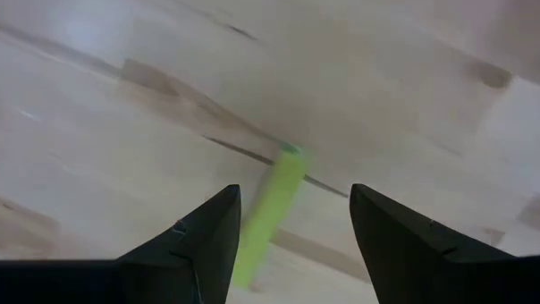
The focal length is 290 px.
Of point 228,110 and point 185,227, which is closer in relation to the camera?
point 185,227

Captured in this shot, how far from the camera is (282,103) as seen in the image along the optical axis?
0.146 metres

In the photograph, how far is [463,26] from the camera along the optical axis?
0.128 m

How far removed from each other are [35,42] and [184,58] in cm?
8.1

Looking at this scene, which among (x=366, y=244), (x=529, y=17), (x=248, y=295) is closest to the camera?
(x=366, y=244)

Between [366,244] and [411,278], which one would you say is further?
[366,244]

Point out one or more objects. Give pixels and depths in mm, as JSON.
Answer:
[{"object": "green block", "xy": [268, 210], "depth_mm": 154}]

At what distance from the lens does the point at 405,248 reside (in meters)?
0.072

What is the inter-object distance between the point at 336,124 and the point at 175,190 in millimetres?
96

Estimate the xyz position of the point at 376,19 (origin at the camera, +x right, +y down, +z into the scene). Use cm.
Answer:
(4.9, -6.1, 13.1)

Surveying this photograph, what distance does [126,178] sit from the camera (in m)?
0.168

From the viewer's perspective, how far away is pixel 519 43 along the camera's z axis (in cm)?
12.7

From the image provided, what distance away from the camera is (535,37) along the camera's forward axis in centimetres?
12.6

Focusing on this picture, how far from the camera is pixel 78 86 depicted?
0.511 ft

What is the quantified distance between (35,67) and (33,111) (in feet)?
0.081

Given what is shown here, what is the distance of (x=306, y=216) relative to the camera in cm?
16.2

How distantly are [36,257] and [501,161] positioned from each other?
0.281 meters

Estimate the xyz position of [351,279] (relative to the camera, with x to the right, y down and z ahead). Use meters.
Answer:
(0.048, 0.075, 0.171)
